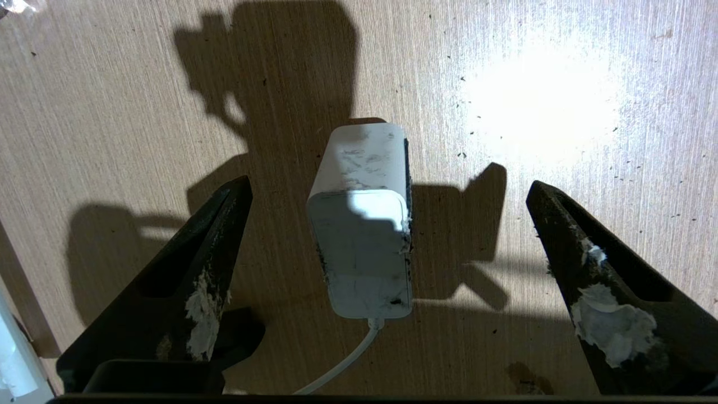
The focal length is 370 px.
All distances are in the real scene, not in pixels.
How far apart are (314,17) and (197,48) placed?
1.92 inches

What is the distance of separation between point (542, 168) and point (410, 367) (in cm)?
11.5

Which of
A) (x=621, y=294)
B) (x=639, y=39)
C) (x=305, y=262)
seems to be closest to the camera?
(x=621, y=294)

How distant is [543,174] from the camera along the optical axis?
147 mm

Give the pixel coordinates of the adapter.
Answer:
(361, 221)

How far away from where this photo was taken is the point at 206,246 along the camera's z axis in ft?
0.279

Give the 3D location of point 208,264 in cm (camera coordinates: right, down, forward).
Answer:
(-3.5, 1.3, 8.4)

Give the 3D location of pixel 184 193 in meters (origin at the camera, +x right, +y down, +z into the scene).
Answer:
(-0.080, -0.006, 0.167)

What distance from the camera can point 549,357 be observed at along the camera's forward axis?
176 mm

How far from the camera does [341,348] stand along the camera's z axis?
7.35 inches

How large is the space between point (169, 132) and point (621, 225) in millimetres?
195

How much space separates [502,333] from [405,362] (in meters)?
0.050

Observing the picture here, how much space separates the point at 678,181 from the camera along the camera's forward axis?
0.142 metres

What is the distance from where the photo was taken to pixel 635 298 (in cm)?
7.5

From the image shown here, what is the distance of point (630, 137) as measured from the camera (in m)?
0.138

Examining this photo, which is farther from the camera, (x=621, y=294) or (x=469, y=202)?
(x=469, y=202)

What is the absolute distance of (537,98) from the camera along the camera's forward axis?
0.138 metres

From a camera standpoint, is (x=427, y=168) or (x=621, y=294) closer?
(x=621, y=294)
